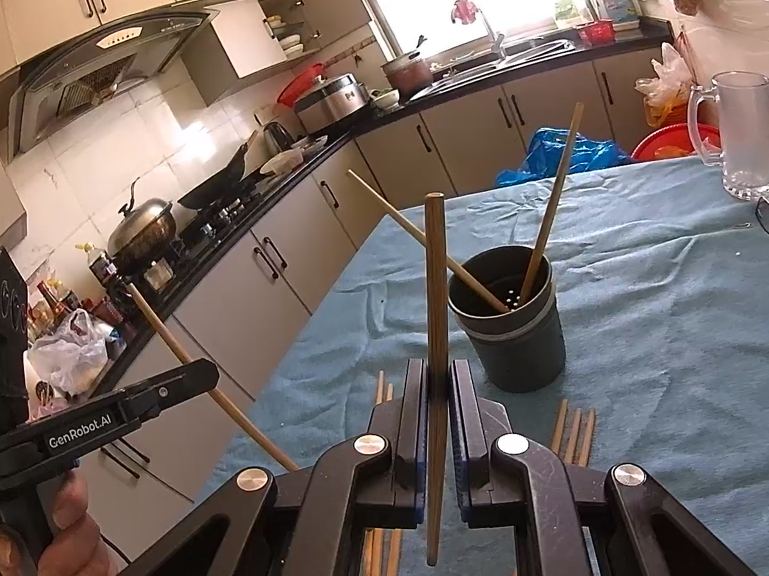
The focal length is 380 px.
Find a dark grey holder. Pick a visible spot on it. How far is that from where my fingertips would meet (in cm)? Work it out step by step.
Where the fingertips would meet: pixel (434, 375), depth ≈ 12.9 cm
Dark grey holder: pixel (516, 333), depth ≈ 25.7 cm
Forward = object depth − fingertip depth = 25.7 − 12.9 = 12.8 cm
Right of the fingertips ≈ 5.8 cm
Down from the fingertips ≈ 0.7 cm
Total distance = √(forward² + right² + down²) = √(12.8² + 5.8² + 0.7²) = 14.1 cm
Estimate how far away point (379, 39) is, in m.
1.810
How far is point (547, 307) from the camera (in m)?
0.260
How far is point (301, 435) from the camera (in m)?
0.360
